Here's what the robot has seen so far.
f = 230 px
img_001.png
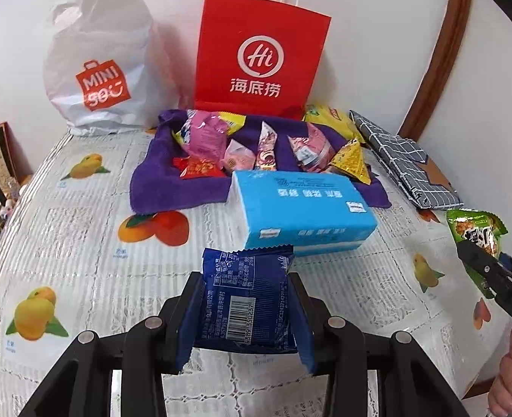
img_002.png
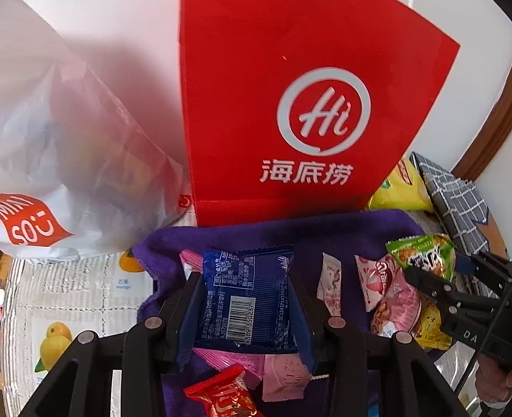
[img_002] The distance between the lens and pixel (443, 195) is 307 millimeters.
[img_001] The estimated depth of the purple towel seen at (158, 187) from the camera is 244 millimeters.
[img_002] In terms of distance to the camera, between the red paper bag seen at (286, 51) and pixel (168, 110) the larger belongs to pixel (168, 110).
